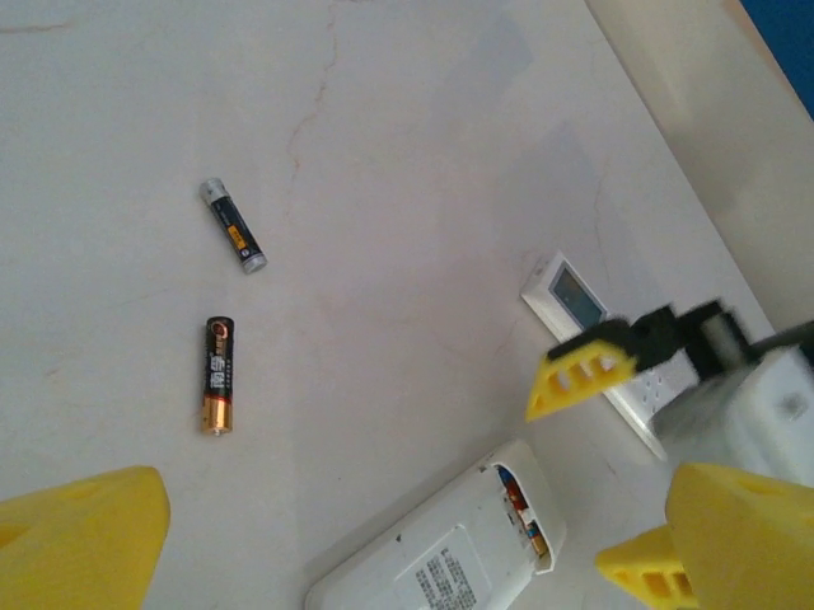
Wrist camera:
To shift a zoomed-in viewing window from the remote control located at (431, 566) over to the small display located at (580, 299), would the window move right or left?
right
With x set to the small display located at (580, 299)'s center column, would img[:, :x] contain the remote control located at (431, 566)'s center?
yes
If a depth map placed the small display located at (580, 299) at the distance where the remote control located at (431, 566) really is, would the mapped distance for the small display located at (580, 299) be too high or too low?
too low
